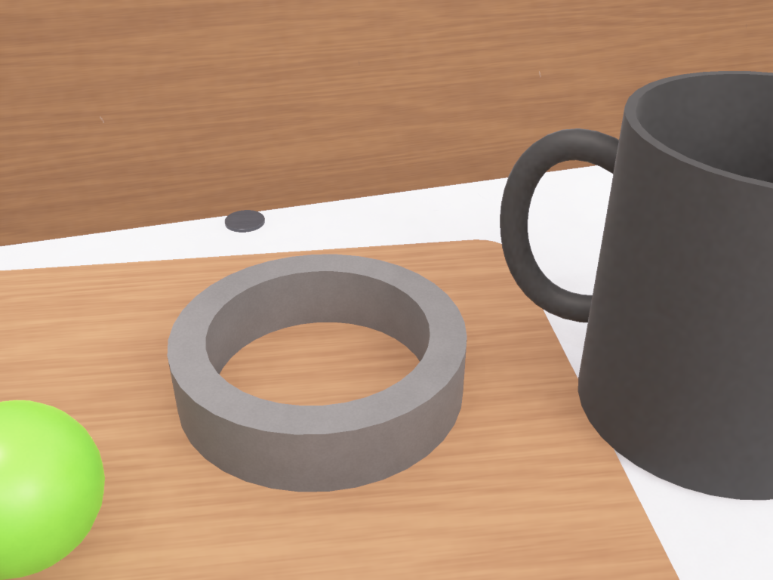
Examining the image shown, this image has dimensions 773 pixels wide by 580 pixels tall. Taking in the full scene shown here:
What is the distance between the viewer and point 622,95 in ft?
2.601

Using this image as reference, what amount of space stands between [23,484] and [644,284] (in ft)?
0.566

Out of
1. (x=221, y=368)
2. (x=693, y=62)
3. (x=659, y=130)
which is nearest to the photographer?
(x=659, y=130)

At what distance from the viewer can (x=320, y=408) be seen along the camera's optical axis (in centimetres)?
24.5

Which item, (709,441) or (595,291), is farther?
(595,291)

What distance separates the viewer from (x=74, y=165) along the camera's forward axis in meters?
0.675

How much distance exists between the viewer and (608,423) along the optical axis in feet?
0.867

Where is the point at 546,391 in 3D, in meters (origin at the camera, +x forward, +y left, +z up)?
(0.289, -0.057, -0.036)

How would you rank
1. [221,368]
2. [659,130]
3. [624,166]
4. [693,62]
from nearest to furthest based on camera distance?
[624,166]
[659,130]
[221,368]
[693,62]

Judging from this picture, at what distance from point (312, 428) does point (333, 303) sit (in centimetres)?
8.7

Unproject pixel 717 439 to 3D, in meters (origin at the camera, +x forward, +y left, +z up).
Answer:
(0.237, -0.096, -0.044)

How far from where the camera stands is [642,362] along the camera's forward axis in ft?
0.792

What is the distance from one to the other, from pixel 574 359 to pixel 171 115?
1.563ft

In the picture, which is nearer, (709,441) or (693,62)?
(709,441)

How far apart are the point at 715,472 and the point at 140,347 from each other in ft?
0.673

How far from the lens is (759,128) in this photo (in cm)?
27.0

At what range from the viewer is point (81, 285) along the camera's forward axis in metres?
0.345

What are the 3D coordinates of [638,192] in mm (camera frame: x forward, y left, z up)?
(225, -70, 27)

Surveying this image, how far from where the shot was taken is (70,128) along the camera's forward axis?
2.158 ft

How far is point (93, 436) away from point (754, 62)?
0.770 m

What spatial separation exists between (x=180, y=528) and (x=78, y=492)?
1.50 inches

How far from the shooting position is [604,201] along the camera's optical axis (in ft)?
1.359
